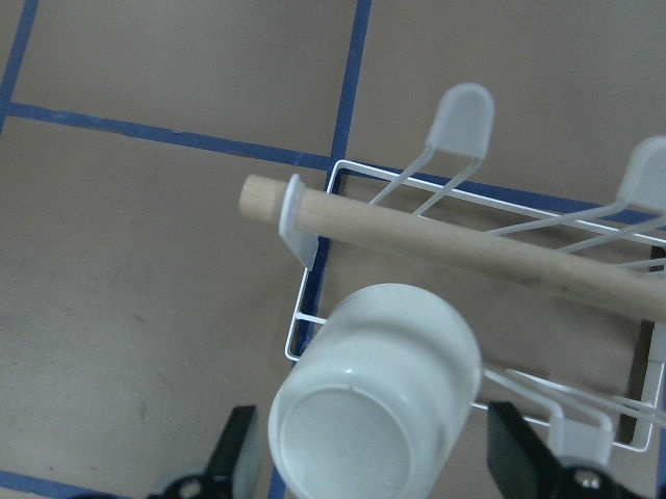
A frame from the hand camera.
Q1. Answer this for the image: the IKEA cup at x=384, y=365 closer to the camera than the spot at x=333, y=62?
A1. yes

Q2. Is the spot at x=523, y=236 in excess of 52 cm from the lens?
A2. no

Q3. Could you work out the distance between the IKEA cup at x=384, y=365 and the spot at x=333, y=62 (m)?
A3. Somewhere around 0.243 m.

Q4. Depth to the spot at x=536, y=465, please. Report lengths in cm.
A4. The camera is 11.4 cm from the spot at x=536, y=465.

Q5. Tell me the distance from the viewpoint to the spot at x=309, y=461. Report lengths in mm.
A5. 154 mm.

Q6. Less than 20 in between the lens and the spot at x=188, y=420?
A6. yes

